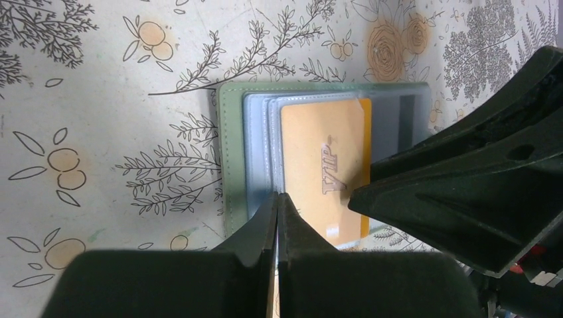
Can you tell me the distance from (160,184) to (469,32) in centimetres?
29.4

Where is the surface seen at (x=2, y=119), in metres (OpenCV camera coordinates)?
(-0.095, -0.014, 0.096)

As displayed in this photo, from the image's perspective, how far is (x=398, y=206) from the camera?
150mm

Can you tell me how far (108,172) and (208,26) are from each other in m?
0.078

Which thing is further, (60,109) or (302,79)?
(302,79)

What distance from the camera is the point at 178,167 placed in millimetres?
130

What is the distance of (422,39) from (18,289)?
0.278m

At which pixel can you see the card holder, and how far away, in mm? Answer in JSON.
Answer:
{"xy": [229, 152], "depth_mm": 138}

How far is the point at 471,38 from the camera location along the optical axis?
263mm

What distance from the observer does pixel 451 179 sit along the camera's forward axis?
0.444ft

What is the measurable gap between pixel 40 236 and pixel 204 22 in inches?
4.30

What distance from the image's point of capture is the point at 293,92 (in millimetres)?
152

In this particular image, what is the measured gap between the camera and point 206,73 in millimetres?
133

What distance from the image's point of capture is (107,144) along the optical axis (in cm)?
11.4

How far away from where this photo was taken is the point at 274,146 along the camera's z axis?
143mm

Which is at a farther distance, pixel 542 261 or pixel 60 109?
pixel 542 261

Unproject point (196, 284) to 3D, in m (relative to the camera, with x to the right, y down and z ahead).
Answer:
(-0.009, 0.013, 0.031)

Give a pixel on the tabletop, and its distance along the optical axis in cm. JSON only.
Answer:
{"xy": [99, 99], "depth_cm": 11.1}
